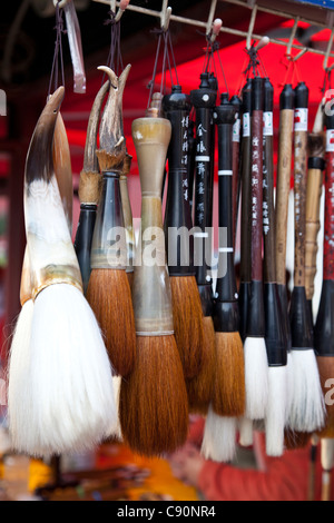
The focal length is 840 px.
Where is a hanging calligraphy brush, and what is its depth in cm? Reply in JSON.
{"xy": [273, 298], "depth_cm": 69.7}
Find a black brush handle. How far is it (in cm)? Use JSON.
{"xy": [225, 220], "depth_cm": 67.9}
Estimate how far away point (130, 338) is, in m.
0.609
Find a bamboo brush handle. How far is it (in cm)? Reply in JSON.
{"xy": [301, 178], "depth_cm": 72.6}
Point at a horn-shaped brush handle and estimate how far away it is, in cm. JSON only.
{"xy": [153, 232], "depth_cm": 63.2}
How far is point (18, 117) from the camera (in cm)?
88.6
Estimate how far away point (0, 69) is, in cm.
86.8
